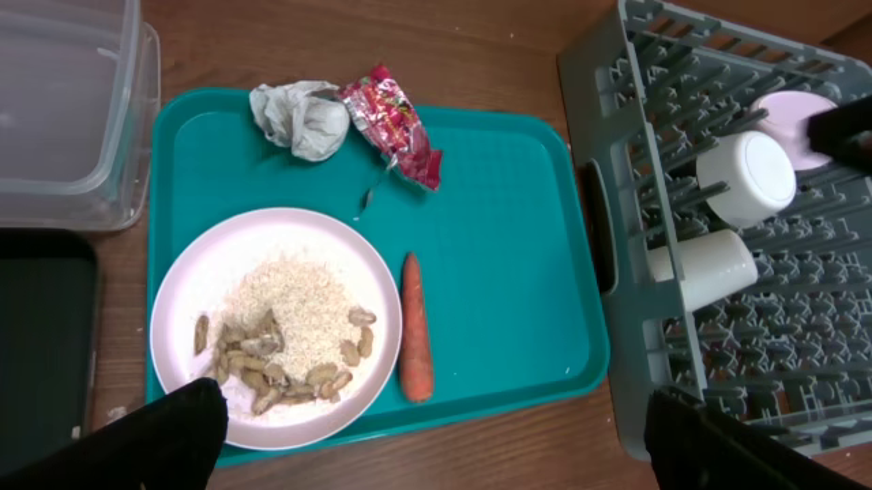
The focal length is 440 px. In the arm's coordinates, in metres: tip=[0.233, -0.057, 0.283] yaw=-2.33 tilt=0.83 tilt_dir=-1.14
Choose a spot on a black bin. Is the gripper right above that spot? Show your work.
Black bin: at (40, 339)
Where the gripper would land: (301, 386)
Error right in the image ≈ -0.177 m
Error up in the image ≈ 0.029 m
Image right, in the arm's axes = (cos(yaw), sin(yaw)) = (cos(-2.33), sin(-2.33)) = (-0.688, -0.725)
Image up, in the arm's axes = (-sin(yaw), cos(yaw)) = (0.725, -0.688)
Move = error right · image right + error up · image up = -0.177 · (-0.688, -0.725) + 0.029 · (0.725, -0.688) = (0.143, 0.108) m
Target = tip + move = (0.233, -0.057) + (0.143, 0.108) = (0.376, 0.051) m
Length of the move = √(0.143² + 0.108²) = 0.179 m
Lined up (within 0.02 m)? 0.179 ≥ 0.02, so no
